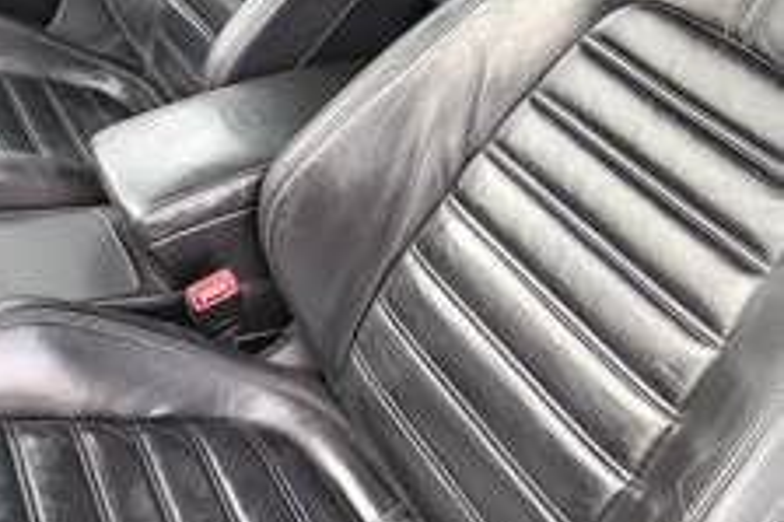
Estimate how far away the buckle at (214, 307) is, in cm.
110.2
